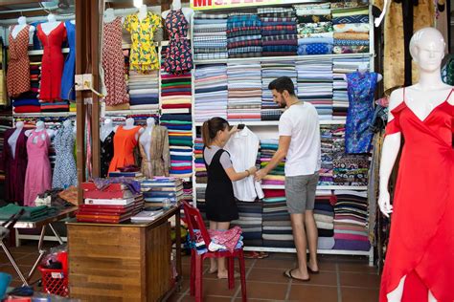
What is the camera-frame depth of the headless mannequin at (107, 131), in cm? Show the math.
Edges: (112, 119), (100, 140)
Physical span parallel to the image plane ~ 27.9 cm
Apparent span = sqrt((112 - 100)**2 + (140 - 119)**2) = 24 px
Focal length ~ 440 px
Distance = focal length * physical span / apparent span = 440 * 27.9 / 24 = 511.5 cm
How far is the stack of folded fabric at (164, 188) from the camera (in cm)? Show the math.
Edges: (141, 190), (183, 190)
Physical span parallel to the image plane ~ 32.9 cm
Apparent span = 183 - 141 = 42 px
Distance = focal length * physical span / apparent span = 440 * 32.9 / 42 = 344.7 cm
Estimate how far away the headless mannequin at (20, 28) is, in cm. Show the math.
Edges: (25, 17), (13, 38)
Physical span parallel to the image plane ~ 30.8 cm
Apparent span = sqrt((25 - 13)**2 + (38 - 17)**2) = 24 px
Distance = focal length * physical span / apparent span = 440 * 30.8 / 24 = 564.7 cm
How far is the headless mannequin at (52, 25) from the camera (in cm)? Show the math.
Edges: (41, 29), (56, 15)
Physical span parallel to the image plane ~ 24.1 cm
Apparent span = sqrt((56 - 41)**2 + (29 - 15)**2) = 21 px
Distance = focal length * physical span / apparent span = 440 * 24.1 / 21 = 505.0 cm
